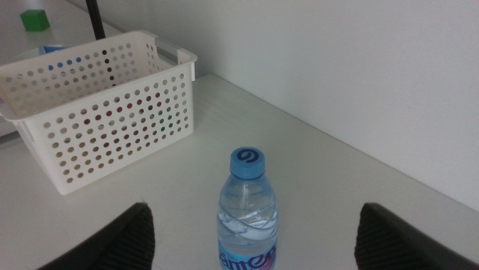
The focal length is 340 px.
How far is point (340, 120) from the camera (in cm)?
57.4
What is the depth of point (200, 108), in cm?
68.5
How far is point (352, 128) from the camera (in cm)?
56.0
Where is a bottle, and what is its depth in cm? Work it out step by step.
Location: (247, 205)
Edge pixels: (218, 208), (276, 208)
Span in pixels = 276 − 218 = 58 px
Physical span ≈ 5.4 cm
Distance = focal length × physical span / span in pixels = 340 × 5.4 / 58 = 31.7 cm
